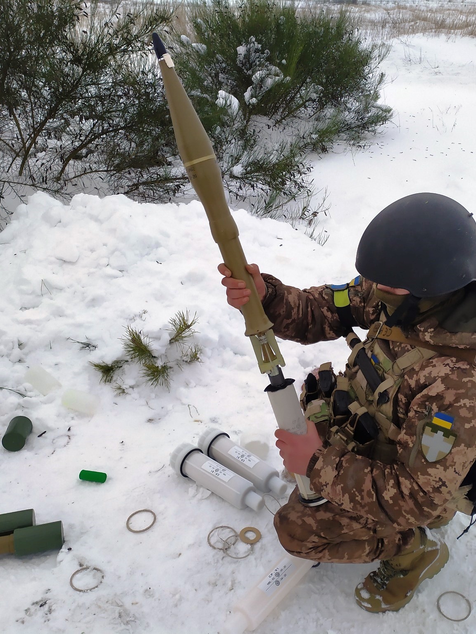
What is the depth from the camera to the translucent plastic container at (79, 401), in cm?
303.3
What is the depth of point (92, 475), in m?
2.662
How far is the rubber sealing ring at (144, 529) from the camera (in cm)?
252.0
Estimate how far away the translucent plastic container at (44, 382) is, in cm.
304.7
